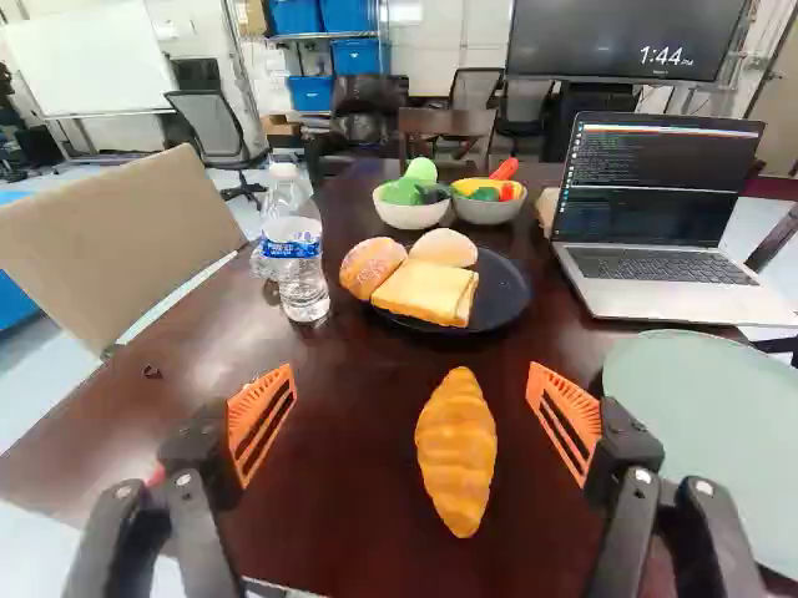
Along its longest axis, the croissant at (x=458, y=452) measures 136 millimetres.
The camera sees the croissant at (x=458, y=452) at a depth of 221 millimetres.
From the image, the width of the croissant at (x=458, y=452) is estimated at 63 millimetres.
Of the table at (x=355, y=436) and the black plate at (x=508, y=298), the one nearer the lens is the table.
